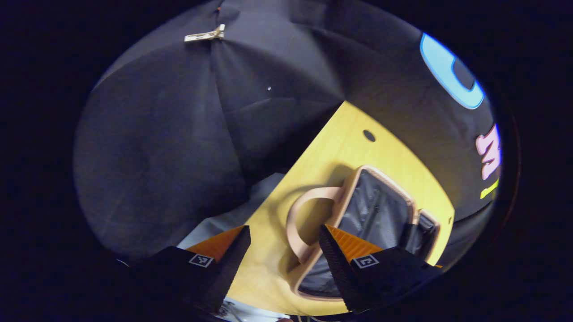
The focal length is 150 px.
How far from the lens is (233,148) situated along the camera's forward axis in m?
0.456

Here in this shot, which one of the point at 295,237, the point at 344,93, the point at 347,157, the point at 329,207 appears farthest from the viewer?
the point at 344,93

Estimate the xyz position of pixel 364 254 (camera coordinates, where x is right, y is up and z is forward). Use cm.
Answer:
(5.3, -7.0, 6.7)

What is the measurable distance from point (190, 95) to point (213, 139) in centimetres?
16.8

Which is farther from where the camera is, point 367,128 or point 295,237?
point 367,128

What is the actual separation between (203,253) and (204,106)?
0.388 metres

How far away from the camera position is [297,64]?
34.5cm

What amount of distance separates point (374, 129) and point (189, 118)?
24.09 inches

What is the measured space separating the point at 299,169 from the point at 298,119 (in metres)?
0.311

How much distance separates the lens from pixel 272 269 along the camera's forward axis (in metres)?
0.190

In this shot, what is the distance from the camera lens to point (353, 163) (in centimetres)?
35.9

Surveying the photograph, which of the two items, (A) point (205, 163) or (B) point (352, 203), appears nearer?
(B) point (352, 203)

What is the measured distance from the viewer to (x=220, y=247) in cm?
8.2

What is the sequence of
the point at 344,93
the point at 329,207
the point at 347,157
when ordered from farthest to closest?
the point at 344,93
the point at 347,157
the point at 329,207

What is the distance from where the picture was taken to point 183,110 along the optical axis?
27.6 cm

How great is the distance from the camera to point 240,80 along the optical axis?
33.0 cm

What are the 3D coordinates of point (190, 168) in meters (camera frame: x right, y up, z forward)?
(-0.296, -0.019, 0.373)

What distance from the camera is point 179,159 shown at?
337 millimetres

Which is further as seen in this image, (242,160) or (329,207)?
(242,160)

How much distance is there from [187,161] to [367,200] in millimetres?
480

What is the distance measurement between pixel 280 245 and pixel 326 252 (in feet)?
0.496

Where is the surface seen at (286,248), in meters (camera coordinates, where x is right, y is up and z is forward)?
(0.001, -0.174, 0.216)

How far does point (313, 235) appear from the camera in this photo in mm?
237
